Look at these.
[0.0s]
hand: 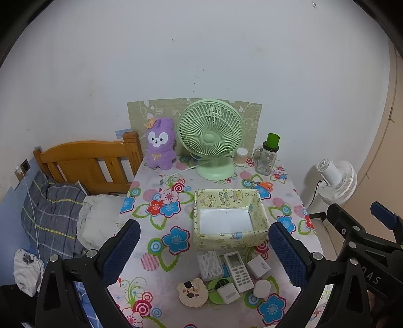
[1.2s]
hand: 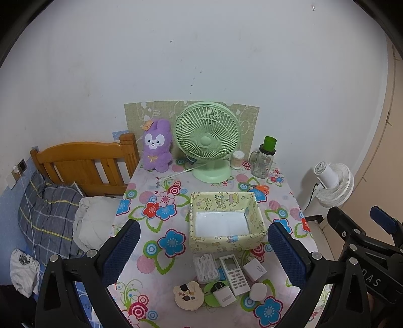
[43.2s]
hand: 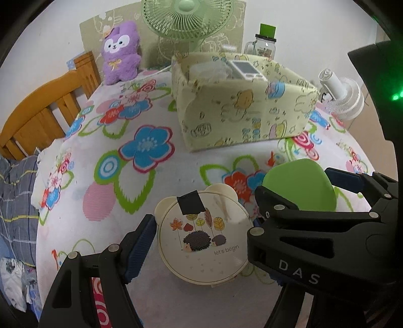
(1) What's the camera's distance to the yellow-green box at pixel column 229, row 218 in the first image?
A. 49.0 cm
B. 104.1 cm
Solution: A
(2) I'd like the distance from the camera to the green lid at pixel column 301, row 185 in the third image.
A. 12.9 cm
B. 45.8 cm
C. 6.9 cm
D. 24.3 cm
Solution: A
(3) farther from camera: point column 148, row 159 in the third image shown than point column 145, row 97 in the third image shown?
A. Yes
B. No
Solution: B
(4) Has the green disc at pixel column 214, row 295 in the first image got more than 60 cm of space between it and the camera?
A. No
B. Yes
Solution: A
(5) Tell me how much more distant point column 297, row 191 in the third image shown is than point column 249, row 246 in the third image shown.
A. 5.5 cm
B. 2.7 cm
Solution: A
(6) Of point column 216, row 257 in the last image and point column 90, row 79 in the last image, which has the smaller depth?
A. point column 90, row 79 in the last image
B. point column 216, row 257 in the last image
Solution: B
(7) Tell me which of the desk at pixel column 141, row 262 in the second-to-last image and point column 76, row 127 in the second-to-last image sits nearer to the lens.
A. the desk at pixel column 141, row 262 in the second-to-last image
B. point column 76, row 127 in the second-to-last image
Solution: A
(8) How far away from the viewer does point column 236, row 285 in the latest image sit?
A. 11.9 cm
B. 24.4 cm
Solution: A
